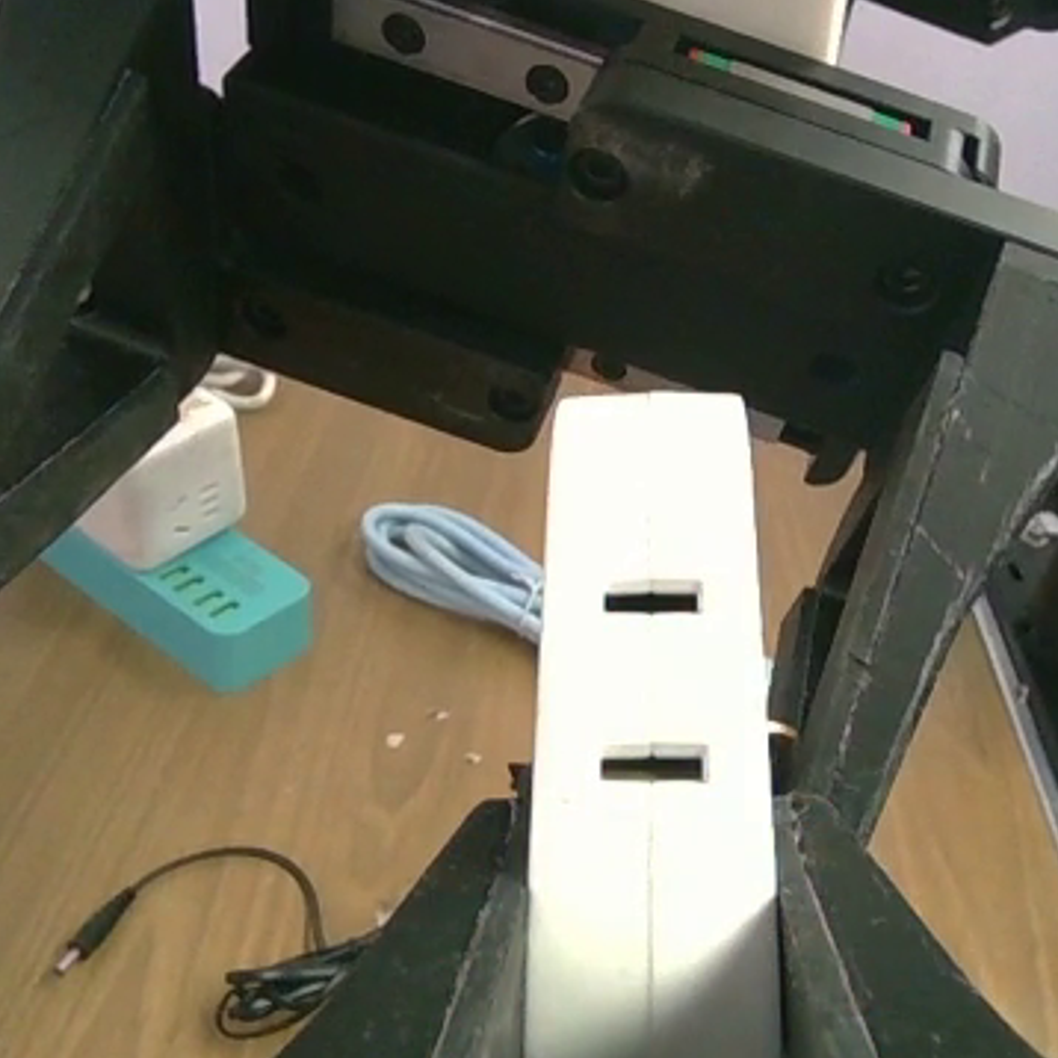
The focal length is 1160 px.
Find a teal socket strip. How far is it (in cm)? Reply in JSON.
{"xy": [226, 607], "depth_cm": 46.1}
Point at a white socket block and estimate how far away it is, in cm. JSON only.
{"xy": [181, 495], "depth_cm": 46.1}
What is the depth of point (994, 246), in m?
0.134
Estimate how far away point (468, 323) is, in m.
0.169
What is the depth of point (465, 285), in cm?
16.6
